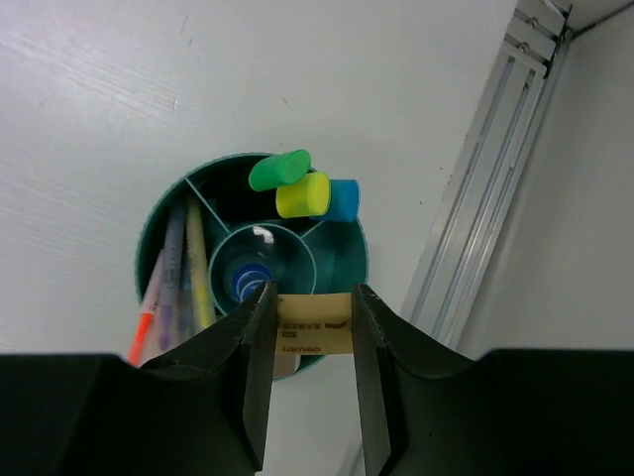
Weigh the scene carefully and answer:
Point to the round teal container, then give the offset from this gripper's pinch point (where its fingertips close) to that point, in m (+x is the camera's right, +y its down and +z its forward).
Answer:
(347, 260), offset (0.025, -0.003, 0.141)

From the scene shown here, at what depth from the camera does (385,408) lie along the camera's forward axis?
0.252ft

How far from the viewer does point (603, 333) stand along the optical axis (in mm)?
313

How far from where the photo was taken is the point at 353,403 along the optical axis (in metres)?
0.37

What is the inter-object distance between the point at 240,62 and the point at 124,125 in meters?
0.11

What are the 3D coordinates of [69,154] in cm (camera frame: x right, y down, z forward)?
(-19.1, -6.4, 30.2)

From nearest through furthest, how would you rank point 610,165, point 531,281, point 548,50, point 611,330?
point 611,330 < point 610,165 < point 531,281 < point 548,50

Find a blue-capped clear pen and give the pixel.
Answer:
(244, 282)

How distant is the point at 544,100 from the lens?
1.430ft

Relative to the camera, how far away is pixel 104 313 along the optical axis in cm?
31.4

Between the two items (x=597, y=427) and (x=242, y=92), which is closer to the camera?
(x=597, y=427)

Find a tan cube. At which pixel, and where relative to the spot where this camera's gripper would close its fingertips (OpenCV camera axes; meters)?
(314, 323), offset (0.000, 0.010, -0.009)

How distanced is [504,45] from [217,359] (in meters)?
0.45

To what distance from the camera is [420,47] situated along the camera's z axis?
0.37m

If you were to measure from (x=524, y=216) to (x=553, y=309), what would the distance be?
4.63 inches

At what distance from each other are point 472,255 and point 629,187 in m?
0.15

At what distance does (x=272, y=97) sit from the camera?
1.110 ft

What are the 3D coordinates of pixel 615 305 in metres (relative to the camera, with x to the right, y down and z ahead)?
(0.244, 0.056, 0.312)

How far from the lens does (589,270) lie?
34.3 centimetres

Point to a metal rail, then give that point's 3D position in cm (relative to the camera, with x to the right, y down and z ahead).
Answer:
(485,159), at (18.3, -8.2, 41.3)

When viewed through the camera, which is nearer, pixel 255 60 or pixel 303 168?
pixel 303 168
